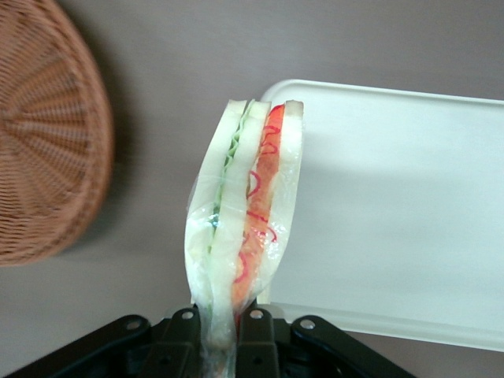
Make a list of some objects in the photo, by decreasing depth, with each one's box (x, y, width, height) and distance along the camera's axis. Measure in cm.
1. white tray: [262, 80, 242, 270], 32.4 cm
2. brown wicker basket: [0, 0, 113, 265], 31.5 cm

